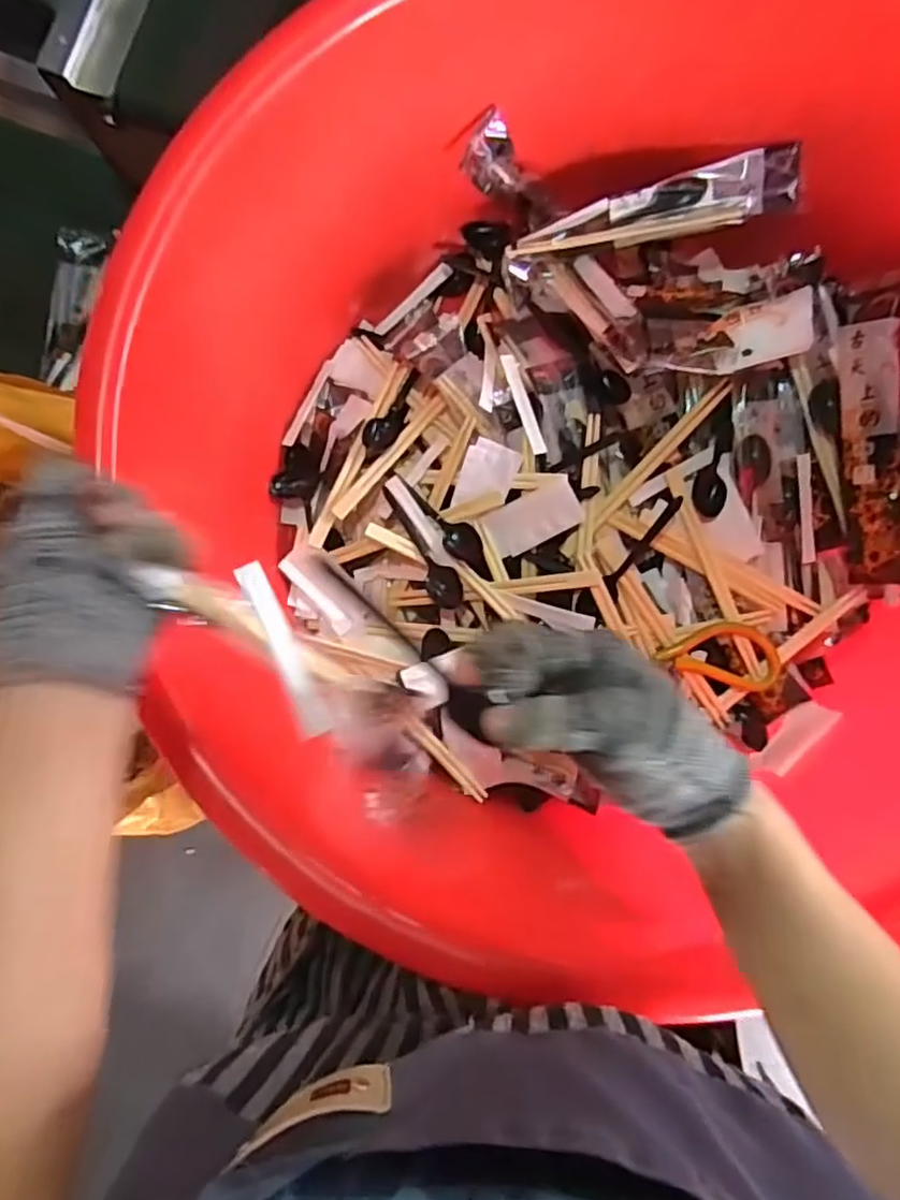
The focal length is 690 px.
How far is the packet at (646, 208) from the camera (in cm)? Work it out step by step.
Opposite edges: (510, 254), (801, 160)
Real span ~ 25.3 cm
Span in the image = sqrt((801 - 510)**2 + (254 - 160)**2) = 306 px
Depth = focal length * real span / span in the image = 690 * 25.3 / 306 = 57.0 cm
